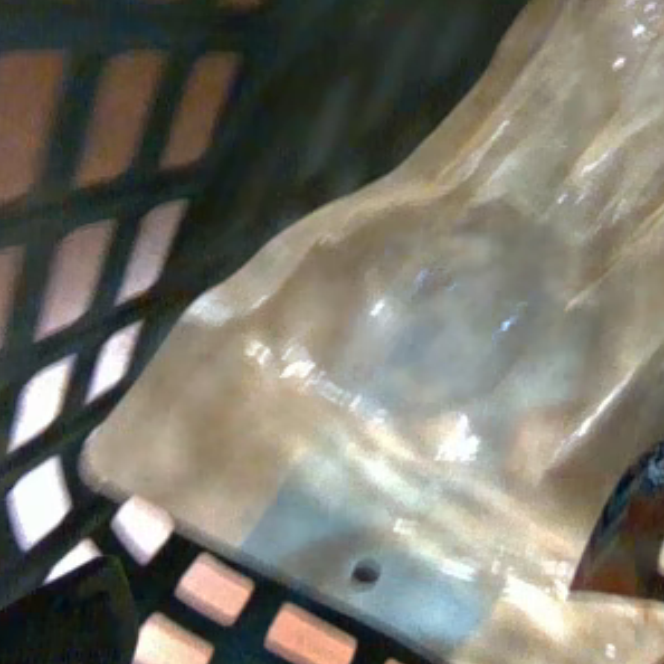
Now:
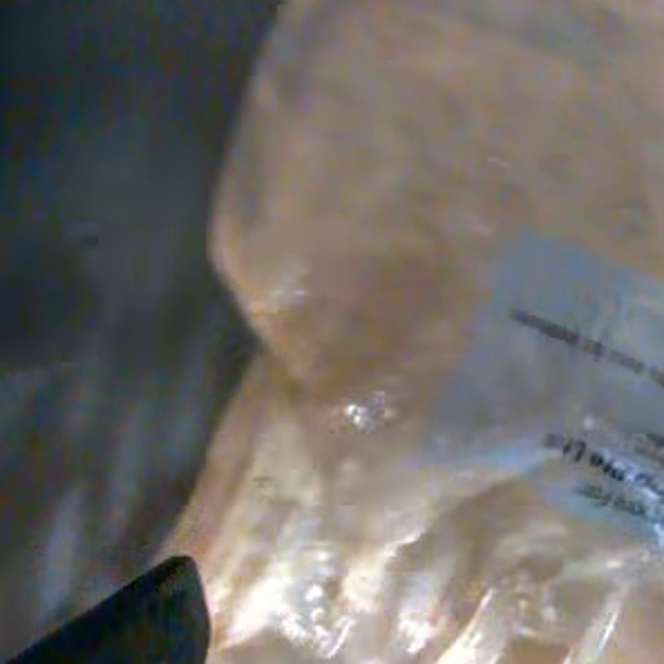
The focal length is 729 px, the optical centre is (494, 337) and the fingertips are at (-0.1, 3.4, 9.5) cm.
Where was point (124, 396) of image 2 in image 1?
[408, 3]
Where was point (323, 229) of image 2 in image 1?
out of view
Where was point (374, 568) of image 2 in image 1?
[604, 151]
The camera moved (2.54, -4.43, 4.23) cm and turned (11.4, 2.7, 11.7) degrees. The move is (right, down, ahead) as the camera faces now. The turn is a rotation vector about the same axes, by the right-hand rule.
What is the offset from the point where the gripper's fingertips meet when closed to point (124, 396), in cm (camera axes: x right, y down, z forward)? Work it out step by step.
Same point in image 1: (408, 3)
Lens distortion: small
With the camera's turn undone = (408, 3) rotated by (-11.4, -2.7, -11.7) degrees = (331, 189)
Parallax in x = 331 - 124 = 207 px
Pixels from centre = 331 - 494 = -163 px
Depth = (focal length · move right - pixels from centre · move ahead) / parallax = (729 · 2.54 - (-163) · 4.23) / 207 = (1851.66 - (-689.49)) / 207 = 2541.15 / 207 = 12.3 cm
Right of the camera = (x - centre x) · depth / focal length = (124 - 494) · 12.3 / 729 = -6.2 cm
Down from the camera = (y - centre y) · depth / focal length = (396 - 337) · 12.3 / 729 = 1.0 cm
From the fingertips = (right, down, depth) - fingertips = (-6.2, 1.0, 12.3) - (-0.1, 3.4, 9.5) = (-6.1, -2.4, 2.8) cm
Would the fingertips close on that exact spot? no
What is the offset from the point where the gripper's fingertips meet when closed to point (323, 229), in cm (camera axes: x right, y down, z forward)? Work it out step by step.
Same point in image 1: out of view, so can't triangulate
Estimated depth ≈ 11.4 cm
Right of the camera = (x - centre x) · depth / focal length = (323 - 494) · 11.4 / 729 = -2.7 cm
Down from the camera = (y - centre y) · depth / focal length = (229 - 337) · 11.4 / 729 = -1.7 cm
From the fingertips = (right, down, depth) - fingertips = (-2.7, -1.7, 11.4) - (-0.1, 3.4, 9.5) = (-2.6, -5.1, 1.9) cm
Would the fingertips close on that exact spot? no
